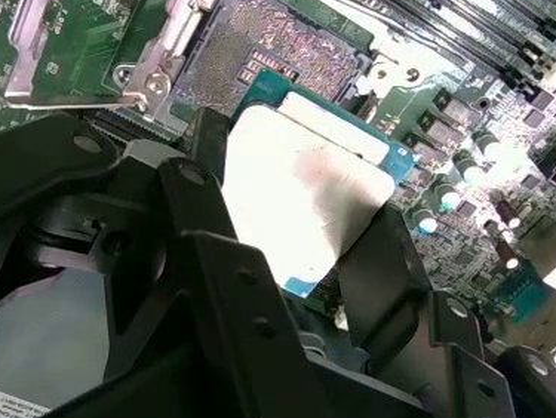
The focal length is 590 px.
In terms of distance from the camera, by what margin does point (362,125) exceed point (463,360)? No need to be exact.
2 in
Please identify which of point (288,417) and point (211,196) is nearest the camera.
point (288,417)
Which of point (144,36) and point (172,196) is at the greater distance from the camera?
point (144,36)
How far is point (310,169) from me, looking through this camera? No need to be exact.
6 in
